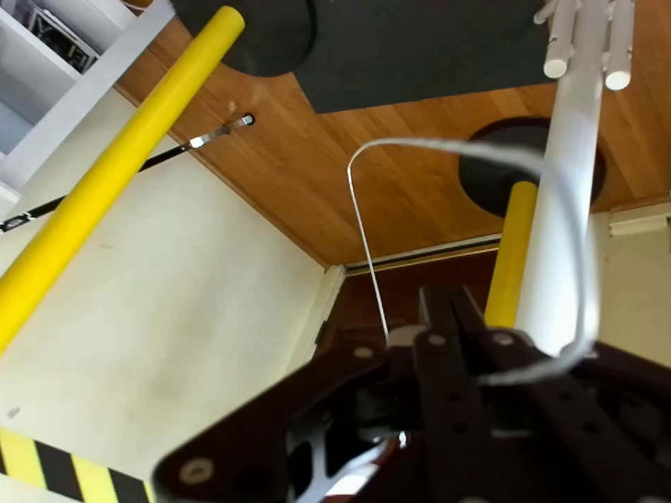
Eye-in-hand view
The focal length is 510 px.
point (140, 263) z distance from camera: 157.8 centimeters.
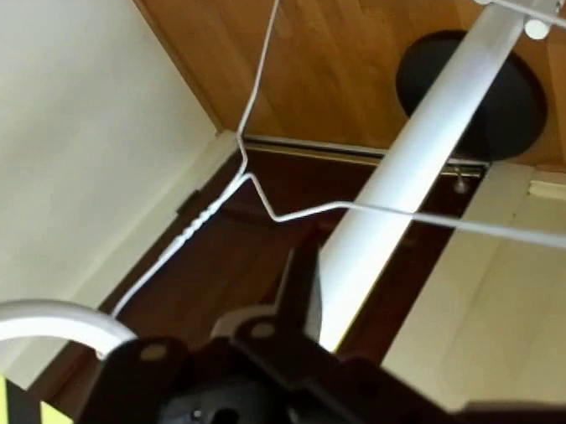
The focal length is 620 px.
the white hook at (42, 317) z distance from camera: 29.9 centimeters.
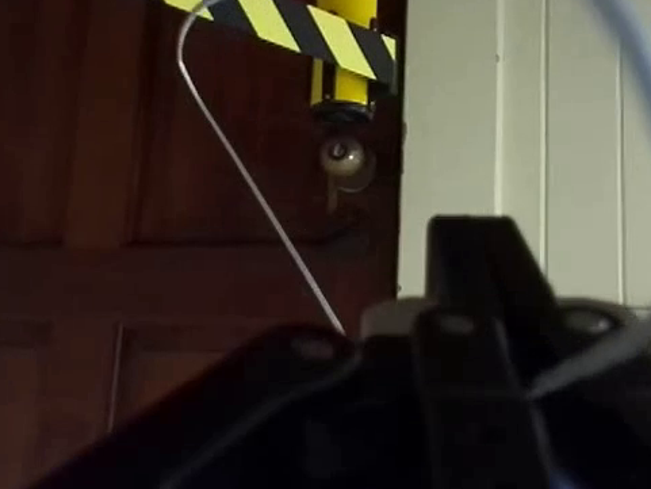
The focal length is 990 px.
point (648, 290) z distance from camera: 109.1 centimeters.
